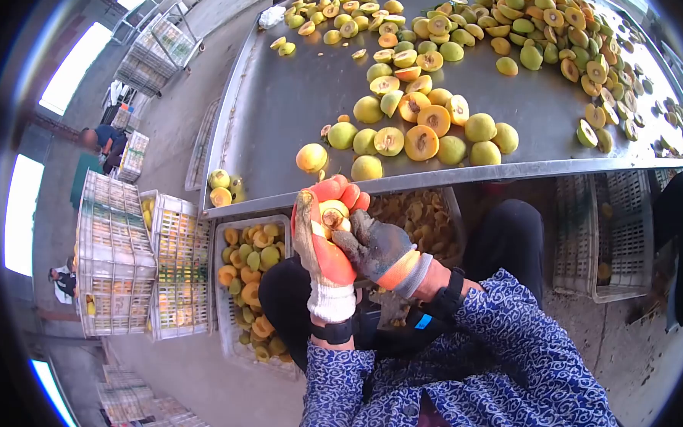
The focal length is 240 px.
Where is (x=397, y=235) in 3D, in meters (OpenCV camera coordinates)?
(0.075, 0.029, 0.311)

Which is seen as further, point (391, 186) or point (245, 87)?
point (245, 87)

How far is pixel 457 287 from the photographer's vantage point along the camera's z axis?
10.59 inches

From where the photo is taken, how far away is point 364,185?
16.32 inches

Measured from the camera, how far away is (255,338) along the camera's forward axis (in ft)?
2.332

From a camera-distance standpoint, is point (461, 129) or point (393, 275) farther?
point (461, 129)

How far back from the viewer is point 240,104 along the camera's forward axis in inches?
27.44

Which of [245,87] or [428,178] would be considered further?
[245,87]

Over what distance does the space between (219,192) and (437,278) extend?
563mm

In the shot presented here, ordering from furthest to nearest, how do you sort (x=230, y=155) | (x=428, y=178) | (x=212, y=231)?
(x=212, y=231) > (x=230, y=155) > (x=428, y=178)

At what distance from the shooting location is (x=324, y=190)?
31.0cm

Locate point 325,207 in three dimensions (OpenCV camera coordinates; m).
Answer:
(-0.022, -0.009, 0.320)

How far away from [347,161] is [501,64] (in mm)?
455

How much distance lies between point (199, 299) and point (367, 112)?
33.53 inches

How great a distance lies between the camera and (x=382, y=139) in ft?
1.455

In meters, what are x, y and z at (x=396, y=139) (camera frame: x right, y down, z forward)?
(0.105, -0.143, 0.432)

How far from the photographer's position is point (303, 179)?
0.547 metres

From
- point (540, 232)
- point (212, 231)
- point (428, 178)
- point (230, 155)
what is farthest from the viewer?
point (212, 231)

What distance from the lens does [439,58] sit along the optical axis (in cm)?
43.5

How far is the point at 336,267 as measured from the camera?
0.974ft

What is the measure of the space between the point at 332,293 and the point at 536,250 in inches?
12.01

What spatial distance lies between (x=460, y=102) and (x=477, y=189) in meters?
0.405

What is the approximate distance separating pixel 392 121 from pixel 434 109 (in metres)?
0.116
